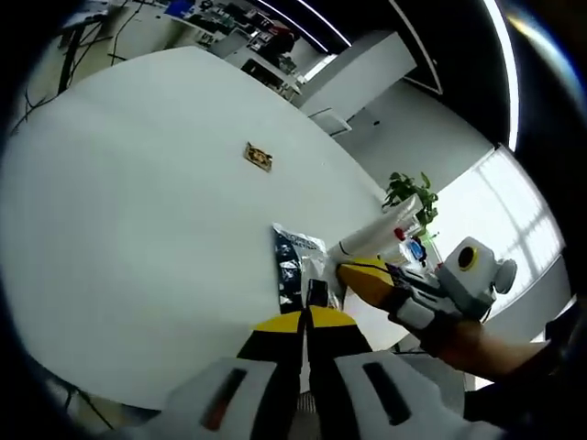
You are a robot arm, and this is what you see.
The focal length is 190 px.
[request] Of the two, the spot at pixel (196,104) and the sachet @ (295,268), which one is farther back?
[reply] spot at pixel (196,104)
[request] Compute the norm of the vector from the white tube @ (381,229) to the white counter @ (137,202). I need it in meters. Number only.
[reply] 0.331
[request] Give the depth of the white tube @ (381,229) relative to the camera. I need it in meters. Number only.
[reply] 0.288
